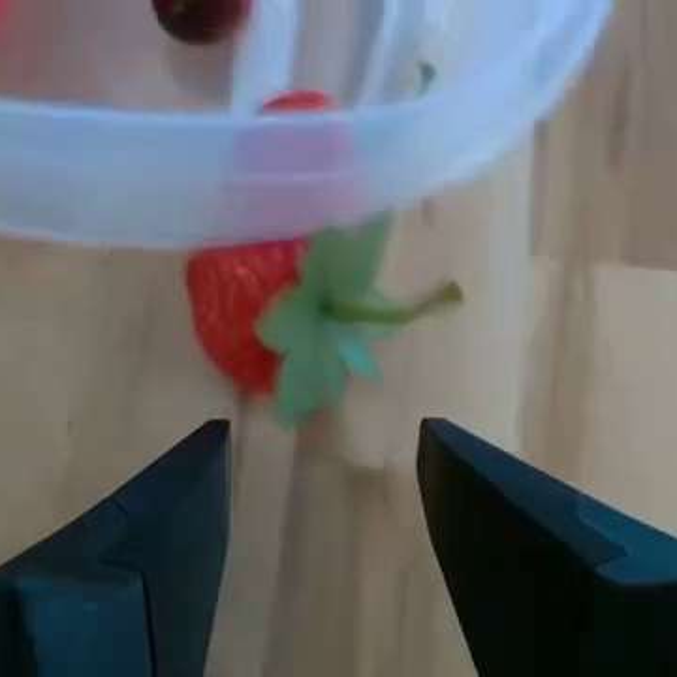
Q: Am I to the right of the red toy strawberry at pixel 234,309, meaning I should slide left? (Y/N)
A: Y
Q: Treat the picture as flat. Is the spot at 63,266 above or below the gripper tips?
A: In the picture, the spot at 63,266 is above the gripper tips.
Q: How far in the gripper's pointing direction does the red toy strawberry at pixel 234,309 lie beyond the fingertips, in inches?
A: It's 0.3 in.
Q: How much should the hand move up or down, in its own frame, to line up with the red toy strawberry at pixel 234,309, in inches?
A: Move the gripper 0.9 in up.
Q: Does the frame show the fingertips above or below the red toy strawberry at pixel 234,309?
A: In the frame, the fingertips are below the red toy strawberry at pixel 234,309.
